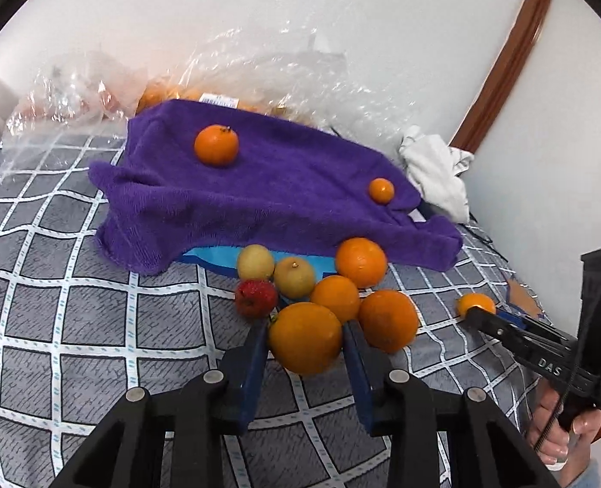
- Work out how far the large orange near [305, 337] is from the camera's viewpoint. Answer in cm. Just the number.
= 10.3
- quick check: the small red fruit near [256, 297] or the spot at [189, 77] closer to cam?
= small red fruit near [256, 297]
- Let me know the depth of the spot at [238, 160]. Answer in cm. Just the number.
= 26.1
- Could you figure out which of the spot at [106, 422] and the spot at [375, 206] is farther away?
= spot at [375, 206]
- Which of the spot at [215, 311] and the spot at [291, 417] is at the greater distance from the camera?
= spot at [215, 311]
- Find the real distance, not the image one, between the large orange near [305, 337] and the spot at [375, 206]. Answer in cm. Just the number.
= 22.0
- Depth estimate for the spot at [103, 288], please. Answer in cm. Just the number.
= 11.2
